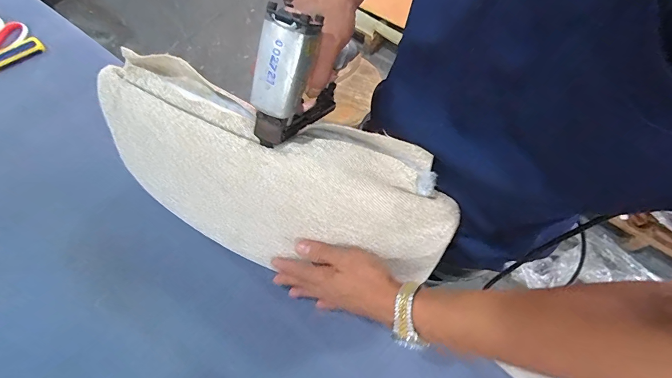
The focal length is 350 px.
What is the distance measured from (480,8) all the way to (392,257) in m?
0.26

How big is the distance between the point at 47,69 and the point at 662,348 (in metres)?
0.93

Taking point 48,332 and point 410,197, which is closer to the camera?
point 410,197

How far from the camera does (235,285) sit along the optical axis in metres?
0.50

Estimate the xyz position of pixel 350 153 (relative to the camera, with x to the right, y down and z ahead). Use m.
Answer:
(0.014, -0.034, 0.347)

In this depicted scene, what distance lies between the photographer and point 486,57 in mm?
230

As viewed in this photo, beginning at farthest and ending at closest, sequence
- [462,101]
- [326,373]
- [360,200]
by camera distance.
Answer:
[326,373] > [360,200] > [462,101]

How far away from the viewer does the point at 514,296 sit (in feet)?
0.96

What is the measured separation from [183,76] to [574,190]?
0.41 m

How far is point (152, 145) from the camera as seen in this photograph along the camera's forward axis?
0.42 m

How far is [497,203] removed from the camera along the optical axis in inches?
12.02

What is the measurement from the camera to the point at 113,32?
1823 millimetres

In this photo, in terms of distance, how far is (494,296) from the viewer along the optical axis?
30.2cm

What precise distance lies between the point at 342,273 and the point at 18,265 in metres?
0.48

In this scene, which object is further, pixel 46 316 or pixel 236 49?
pixel 236 49

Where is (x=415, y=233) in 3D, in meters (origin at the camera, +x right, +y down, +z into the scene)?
(0.081, 0.046, 0.361)

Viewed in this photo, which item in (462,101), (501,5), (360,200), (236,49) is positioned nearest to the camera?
(501,5)

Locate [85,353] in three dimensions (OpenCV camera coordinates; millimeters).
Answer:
(-331, 218, 468)

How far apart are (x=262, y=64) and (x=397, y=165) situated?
15.8 centimetres

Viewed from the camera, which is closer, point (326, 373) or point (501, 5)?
point (501, 5)

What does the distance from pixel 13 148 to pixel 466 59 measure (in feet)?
2.38

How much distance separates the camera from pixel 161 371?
46.0cm

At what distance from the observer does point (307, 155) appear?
0.35 m
